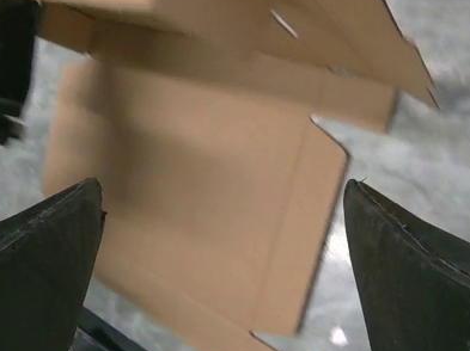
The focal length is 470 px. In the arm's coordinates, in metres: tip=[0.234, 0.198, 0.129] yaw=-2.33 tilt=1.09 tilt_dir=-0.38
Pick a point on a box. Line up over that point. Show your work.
Box: pixel (218, 37)
Where the gripper would land: (362, 187)
Error right in the picture ≈ -0.008 m
Error up in the picture ≈ 0.053 m
Picture right, in the arm's axes = (cos(yaw), sin(yaw)) = (cos(-2.33), sin(-2.33)) = (-0.688, -0.725)
Picture up, in the arm's axes = (-sin(yaw), cos(yaw)) = (0.725, -0.688)
Move = error right × picture right + error up × picture up = -0.008 × (-0.688, -0.725) + 0.053 × (0.725, -0.688) = (0.044, -0.031) m
Goal = tip + move = (0.234, 0.198) + (0.044, -0.031) = (0.278, 0.167) m
Distance to move = √(0.044² + (-0.031)²) = 0.054 m
Lined up before moving (within 0.02 m)? 0.054 ≥ 0.02, so no
